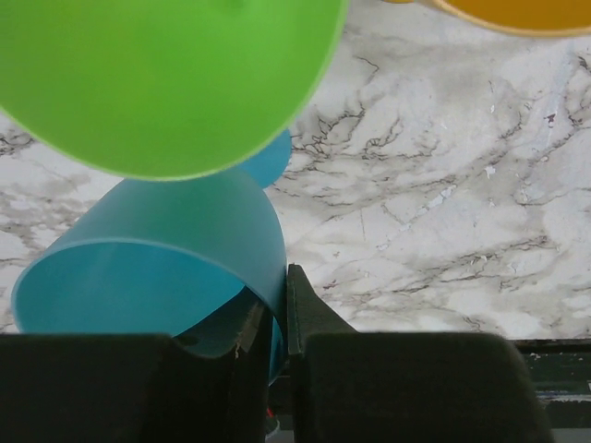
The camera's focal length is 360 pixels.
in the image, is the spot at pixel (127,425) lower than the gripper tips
Yes.
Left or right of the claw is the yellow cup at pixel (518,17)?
Right.
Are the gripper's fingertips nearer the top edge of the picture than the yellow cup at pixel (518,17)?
No.
